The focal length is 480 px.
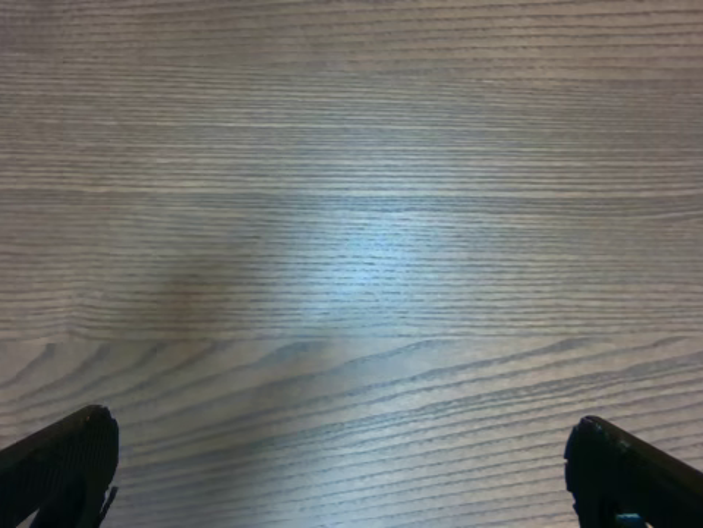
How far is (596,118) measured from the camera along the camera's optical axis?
12.98 inches

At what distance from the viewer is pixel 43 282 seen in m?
0.28

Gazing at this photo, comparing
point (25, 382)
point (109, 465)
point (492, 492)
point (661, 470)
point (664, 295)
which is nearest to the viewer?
point (661, 470)

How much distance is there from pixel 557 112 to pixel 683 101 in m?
0.10

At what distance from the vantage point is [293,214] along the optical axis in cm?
29.7

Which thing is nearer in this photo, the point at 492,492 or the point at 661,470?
the point at 661,470

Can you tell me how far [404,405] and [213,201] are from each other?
0.571 feet

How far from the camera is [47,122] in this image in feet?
0.92

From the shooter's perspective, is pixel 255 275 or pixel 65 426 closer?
pixel 65 426

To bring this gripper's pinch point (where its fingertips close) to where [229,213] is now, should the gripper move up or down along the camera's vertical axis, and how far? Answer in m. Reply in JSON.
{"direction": "up", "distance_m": 0.065}

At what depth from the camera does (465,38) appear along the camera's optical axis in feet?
1.05

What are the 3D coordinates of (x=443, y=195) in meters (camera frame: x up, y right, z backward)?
(0.044, 0.060, -0.311)

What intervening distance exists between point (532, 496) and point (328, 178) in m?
0.24

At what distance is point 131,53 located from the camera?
289 mm

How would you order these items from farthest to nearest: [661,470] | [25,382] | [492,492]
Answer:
[492,492]
[25,382]
[661,470]

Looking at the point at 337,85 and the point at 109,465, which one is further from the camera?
the point at 337,85

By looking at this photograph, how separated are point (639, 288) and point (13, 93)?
1.374 ft

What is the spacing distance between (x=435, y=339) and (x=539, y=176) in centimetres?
13.1

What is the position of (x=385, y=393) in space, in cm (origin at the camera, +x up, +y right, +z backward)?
(-8.1, 2.2, -29.9)

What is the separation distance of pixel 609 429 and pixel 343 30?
0.29m

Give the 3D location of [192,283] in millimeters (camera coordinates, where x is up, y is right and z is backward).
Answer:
(-12, -96, -286)

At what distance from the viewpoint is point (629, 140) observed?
33.2cm

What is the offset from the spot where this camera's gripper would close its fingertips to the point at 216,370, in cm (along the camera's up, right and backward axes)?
(-3.0, -8.0, -19.0)

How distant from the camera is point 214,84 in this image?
0.29 meters

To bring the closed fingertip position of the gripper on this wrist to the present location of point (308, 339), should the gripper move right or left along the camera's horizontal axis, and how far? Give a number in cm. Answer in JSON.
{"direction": "left", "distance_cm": 2.5}

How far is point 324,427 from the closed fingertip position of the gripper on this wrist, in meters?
0.21

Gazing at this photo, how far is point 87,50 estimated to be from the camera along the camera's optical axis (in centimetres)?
28.6
